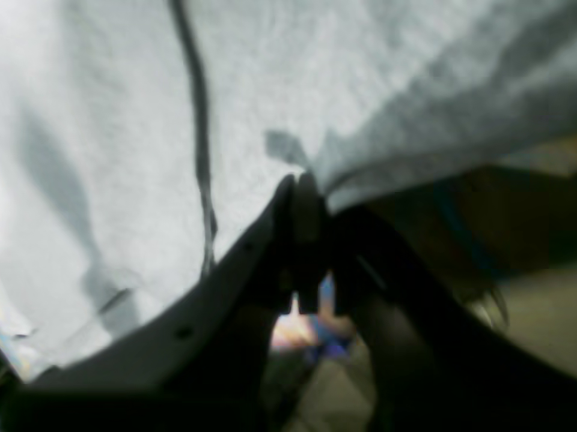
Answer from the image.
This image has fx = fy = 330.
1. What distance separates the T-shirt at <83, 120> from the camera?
Approximately 191 millimetres
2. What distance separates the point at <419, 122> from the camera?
Approximately 94 millimetres
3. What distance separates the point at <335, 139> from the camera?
Approximately 110 millimetres
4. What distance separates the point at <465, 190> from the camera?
Approximately 101 millimetres
